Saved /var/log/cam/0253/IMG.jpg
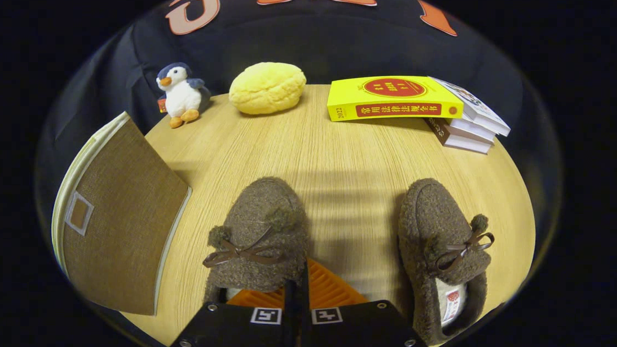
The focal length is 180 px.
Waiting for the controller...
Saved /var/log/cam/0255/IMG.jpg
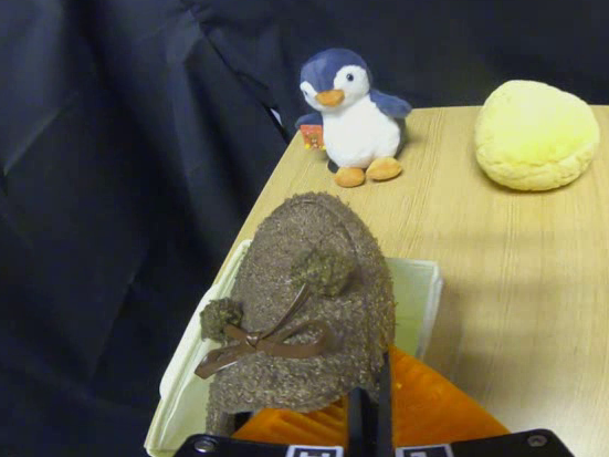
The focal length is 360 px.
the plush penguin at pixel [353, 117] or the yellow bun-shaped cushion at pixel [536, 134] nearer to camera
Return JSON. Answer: {"estimate": "yellow bun-shaped cushion"}
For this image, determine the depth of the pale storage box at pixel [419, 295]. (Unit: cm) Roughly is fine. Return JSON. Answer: {"estimate_cm": 23}
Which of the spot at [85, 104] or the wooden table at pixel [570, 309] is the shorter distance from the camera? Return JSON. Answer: {"estimate": "wooden table at pixel [570, 309]"}
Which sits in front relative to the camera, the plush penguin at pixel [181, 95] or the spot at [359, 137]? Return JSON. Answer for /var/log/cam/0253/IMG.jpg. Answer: {"estimate": "spot at [359, 137]"}
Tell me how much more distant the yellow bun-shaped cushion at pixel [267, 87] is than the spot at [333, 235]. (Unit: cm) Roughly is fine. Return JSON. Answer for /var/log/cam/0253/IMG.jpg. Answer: {"estimate_cm": 12}
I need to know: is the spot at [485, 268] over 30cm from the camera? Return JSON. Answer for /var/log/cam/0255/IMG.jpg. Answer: {"estimate": true}
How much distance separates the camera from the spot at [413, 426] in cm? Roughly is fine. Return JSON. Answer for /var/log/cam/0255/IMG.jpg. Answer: {"estimate_cm": 8}
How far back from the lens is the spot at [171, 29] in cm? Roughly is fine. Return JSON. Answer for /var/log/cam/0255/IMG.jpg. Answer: {"estimate_cm": 73}
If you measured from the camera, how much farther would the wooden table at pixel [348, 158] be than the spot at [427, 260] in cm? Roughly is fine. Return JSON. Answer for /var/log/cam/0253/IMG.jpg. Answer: {"estimate_cm": 16}
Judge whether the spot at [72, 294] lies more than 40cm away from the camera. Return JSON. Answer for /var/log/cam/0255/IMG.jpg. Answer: {"estimate": true}
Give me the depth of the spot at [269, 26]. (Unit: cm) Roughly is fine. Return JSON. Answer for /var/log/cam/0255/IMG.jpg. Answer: {"estimate_cm": 72}
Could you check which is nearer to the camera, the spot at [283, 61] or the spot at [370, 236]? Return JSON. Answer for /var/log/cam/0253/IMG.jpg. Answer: {"estimate": "spot at [370, 236]"}
